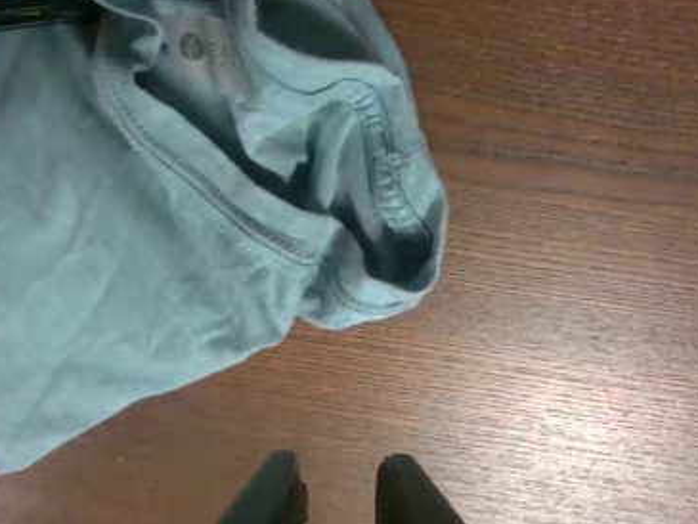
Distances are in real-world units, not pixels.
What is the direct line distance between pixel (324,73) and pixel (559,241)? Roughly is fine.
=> roughly 11 cm
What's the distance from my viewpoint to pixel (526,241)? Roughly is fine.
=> About 23 cm from the camera.
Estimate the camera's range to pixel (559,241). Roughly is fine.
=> I'd estimate 23 cm.
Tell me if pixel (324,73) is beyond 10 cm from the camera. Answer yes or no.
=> yes
